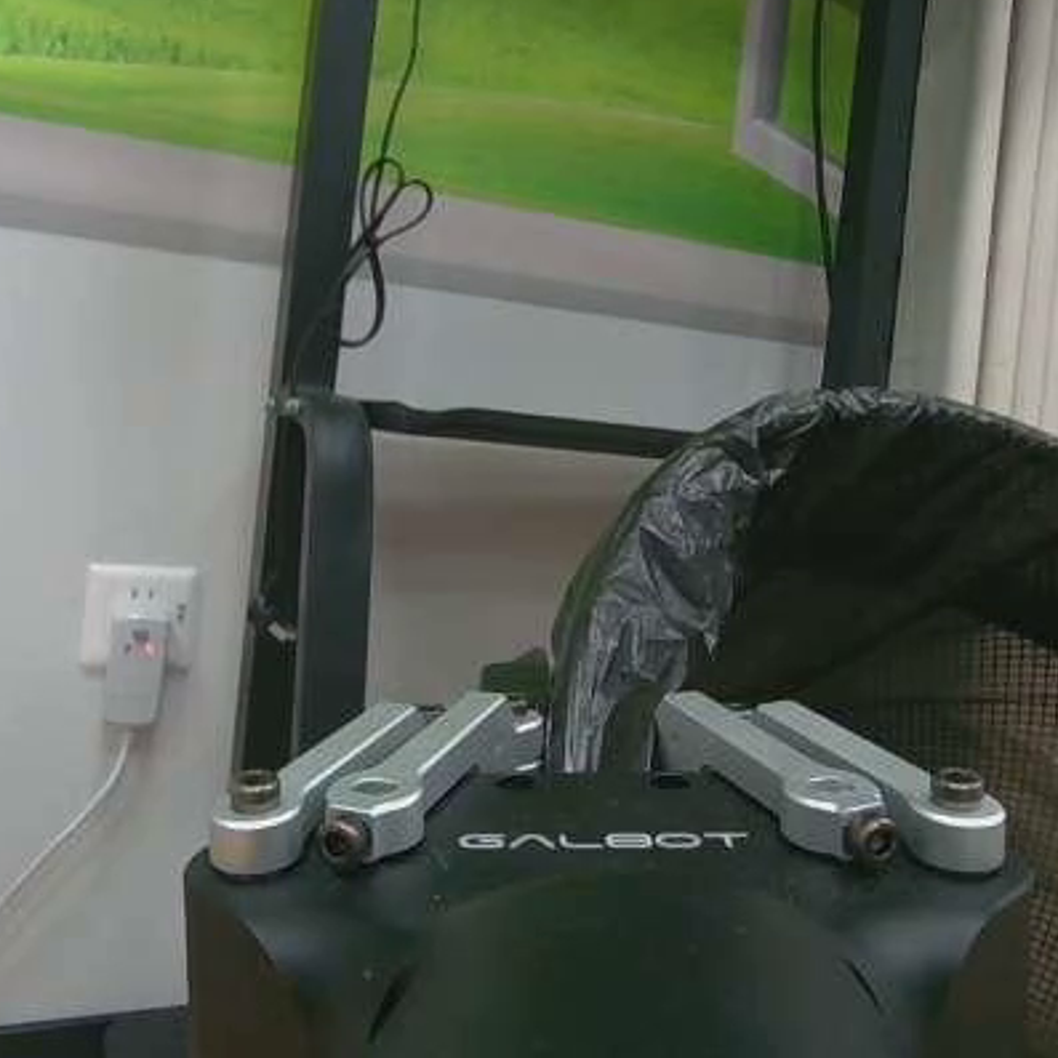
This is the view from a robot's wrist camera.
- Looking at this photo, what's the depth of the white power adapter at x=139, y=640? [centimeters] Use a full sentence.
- The distance between the camera and the white power adapter at x=139, y=640 comes out to 82.6 cm.
